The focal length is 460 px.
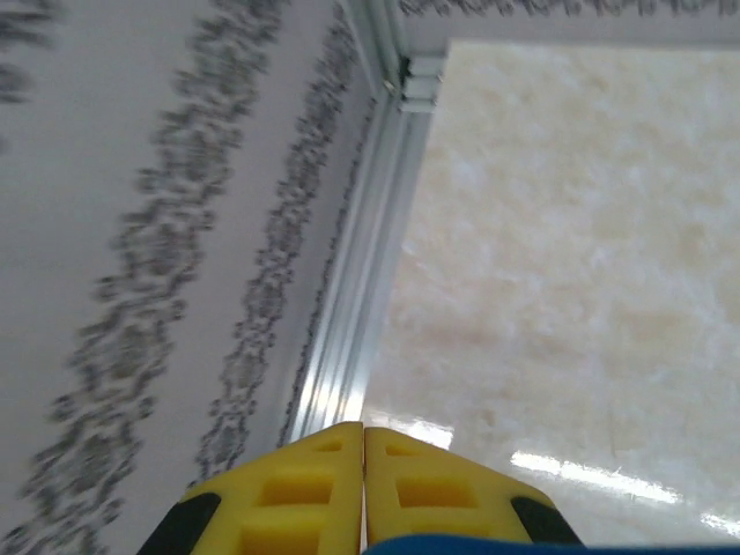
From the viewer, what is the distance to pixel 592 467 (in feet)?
1.156

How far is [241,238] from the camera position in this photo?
1.092 feet

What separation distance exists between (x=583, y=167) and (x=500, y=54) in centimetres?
15.1

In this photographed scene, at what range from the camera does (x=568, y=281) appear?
39.3 centimetres

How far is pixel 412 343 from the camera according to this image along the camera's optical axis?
41.4cm

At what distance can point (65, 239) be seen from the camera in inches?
7.87

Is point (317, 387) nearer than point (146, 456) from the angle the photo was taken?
No

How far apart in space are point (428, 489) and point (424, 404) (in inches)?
13.22

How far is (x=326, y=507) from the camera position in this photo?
0.062 meters

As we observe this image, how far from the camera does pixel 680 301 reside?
0.367 meters

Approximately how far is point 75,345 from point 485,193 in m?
0.353

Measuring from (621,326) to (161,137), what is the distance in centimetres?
36.6

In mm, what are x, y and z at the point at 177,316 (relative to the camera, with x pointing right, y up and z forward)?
(-114, -22, 280)

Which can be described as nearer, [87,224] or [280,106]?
[87,224]

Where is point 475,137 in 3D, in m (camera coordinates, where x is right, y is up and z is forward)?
(0.113, 0.143, 0.450)

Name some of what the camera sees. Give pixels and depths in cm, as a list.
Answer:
- aluminium frame rail (347,324): 46.6 cm

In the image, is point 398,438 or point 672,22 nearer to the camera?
point 398,438

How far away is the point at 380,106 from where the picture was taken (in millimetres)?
524
